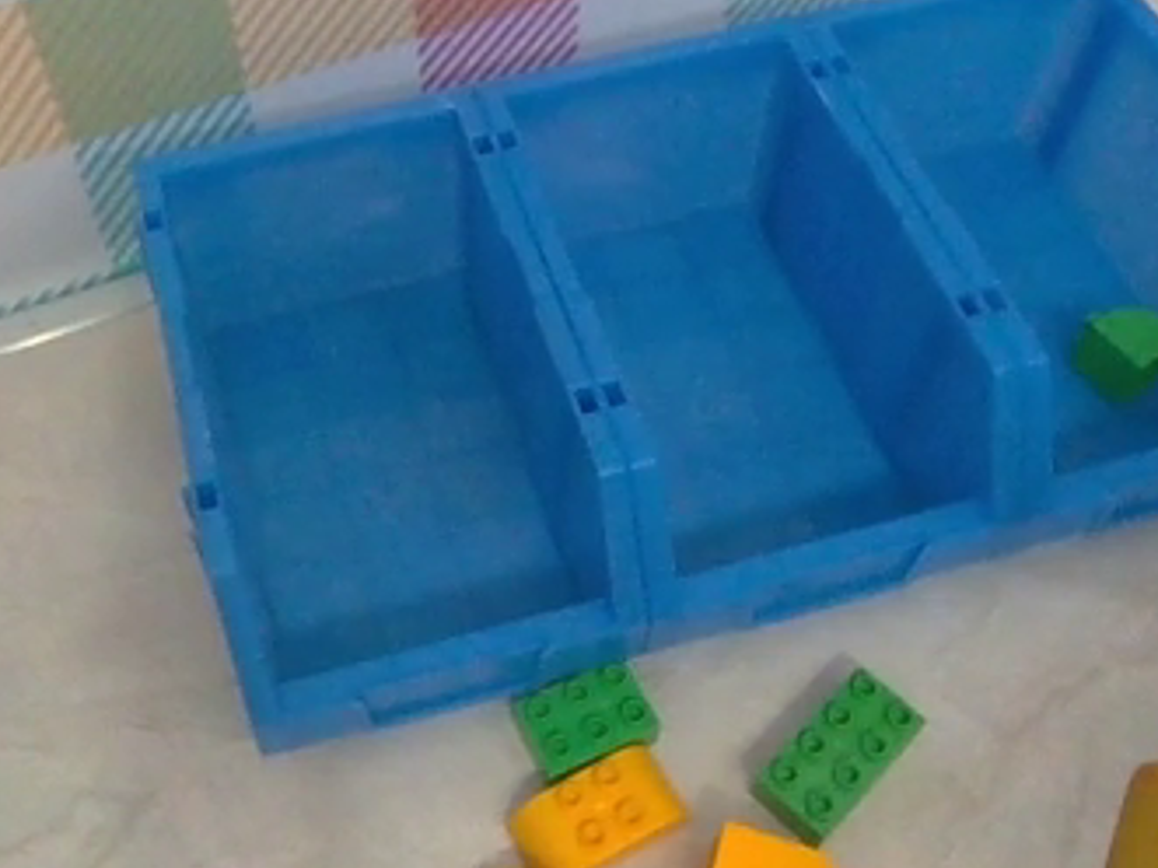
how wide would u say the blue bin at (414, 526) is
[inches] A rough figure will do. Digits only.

6

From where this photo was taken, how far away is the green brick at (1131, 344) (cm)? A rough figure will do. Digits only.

60

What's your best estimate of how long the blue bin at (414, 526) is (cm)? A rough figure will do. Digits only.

24

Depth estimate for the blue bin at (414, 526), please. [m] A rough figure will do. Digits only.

0.60

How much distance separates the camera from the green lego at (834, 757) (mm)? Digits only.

515

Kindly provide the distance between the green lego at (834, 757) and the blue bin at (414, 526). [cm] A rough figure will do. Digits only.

19

